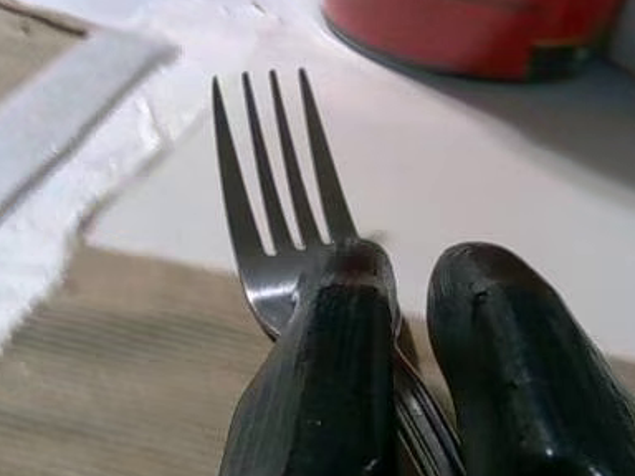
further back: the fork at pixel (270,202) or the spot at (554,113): The spot at (554,113).
